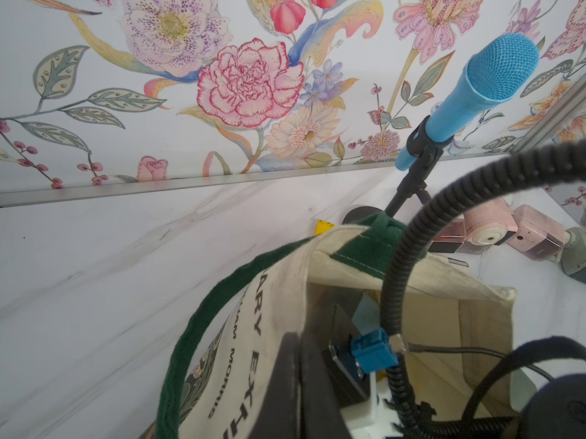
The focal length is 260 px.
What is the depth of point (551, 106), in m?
0.633
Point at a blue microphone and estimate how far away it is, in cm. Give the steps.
Position in the image: (498, 70)
Endpoints: (462, 74), (497, 104)
Size in pixels = sqrt((497 - 462)^2 + (104 - 74)^2) = 46 px
Actual size: about 4.0 cm
Distance = focal length * actual size / size in pixels = 260 * 4.0 / 46 = 22.6 cm
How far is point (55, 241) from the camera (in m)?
0.352
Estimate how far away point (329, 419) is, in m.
0.061
